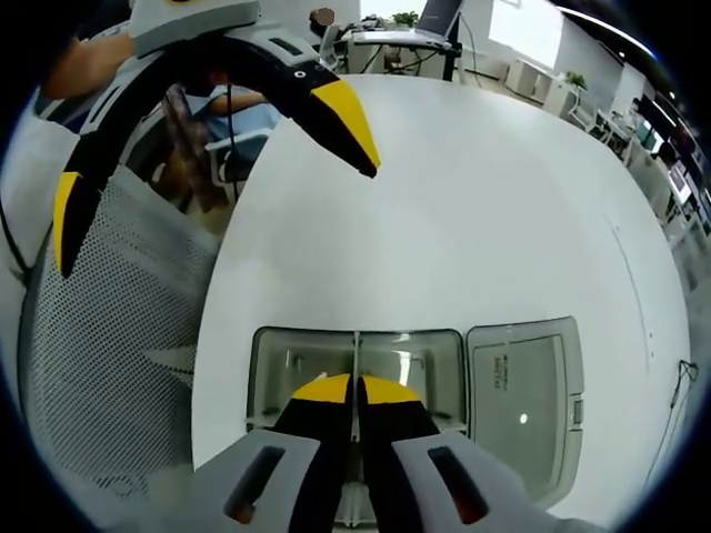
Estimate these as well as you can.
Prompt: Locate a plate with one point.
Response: I can't spot any plate.

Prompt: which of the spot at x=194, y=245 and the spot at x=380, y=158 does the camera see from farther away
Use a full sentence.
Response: Of the spot at x=194, y=245 and the spot at x=380, y=158, the one with the larger depth is the spot at x=380, y=158.

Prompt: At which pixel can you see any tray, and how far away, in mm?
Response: x=266, y=366, 123 millimeters

